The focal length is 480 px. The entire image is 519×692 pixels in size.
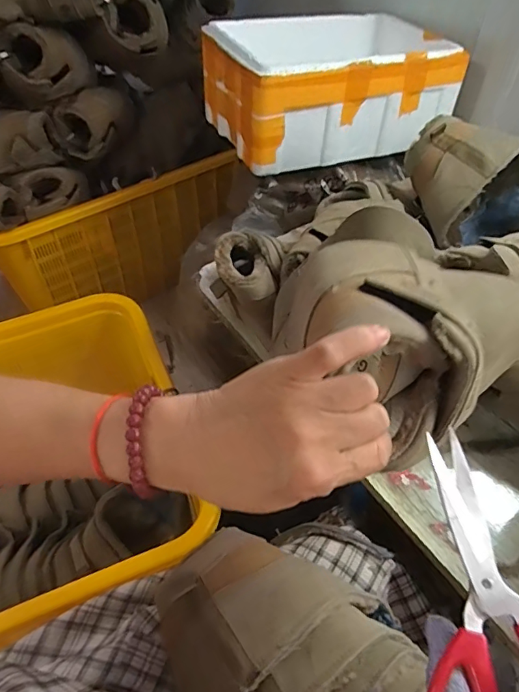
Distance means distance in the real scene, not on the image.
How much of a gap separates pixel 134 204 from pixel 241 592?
3.587 feet

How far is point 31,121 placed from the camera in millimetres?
1015

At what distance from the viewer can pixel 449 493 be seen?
24.4cm

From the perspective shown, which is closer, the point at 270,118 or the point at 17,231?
the point at 270,118

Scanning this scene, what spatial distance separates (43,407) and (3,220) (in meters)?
0.941

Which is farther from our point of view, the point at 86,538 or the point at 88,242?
the point at 88,242

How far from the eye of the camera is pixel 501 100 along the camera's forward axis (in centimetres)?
86.2

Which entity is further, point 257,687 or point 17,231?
point 17,231

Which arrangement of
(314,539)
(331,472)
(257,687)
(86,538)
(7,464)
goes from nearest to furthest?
1. (331,472)
2. (7,464)
3. (257,687)
4. (314,539)
5. (86,538)

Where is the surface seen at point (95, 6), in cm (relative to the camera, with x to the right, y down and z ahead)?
(-28.3, -58.8, 86.9)

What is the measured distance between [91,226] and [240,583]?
3.439 ft

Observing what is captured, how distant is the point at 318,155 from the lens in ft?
2.820

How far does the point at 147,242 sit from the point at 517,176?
0.975 metres

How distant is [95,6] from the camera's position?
0.869 m

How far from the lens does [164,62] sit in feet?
3.769

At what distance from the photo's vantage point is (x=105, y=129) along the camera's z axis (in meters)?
1.040

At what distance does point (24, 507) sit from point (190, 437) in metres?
0.785

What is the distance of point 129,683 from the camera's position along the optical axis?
0.386 metres

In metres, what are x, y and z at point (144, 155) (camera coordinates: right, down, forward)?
(-0.285, -0.472, 1.222)

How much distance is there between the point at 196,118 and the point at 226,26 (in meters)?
0.336

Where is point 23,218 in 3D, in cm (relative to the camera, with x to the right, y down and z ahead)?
(-52.1, -28.0, 108.7)

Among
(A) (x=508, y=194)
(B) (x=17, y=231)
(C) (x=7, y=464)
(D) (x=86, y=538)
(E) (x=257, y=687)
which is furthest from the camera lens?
(B) (x=17, y=231)

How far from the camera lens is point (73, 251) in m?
1.224
